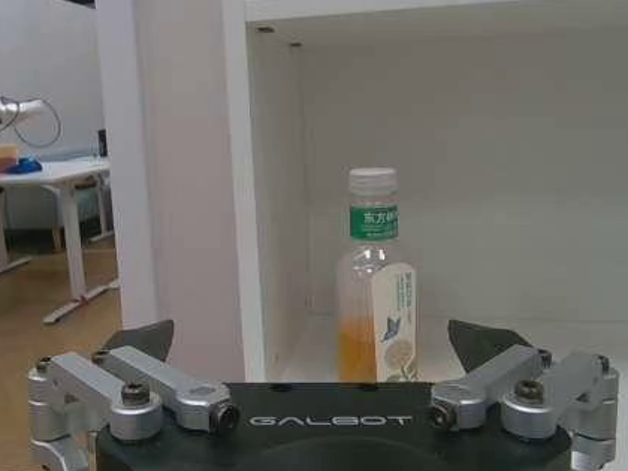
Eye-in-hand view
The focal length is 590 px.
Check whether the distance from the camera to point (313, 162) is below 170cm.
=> yes
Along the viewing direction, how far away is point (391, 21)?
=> approximately 49.5cm
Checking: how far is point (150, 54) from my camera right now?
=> approximately 72.2cm
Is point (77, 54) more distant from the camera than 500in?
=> no
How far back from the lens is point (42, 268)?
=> approximately 398.9cm
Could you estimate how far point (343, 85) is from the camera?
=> approximately 67.3cm
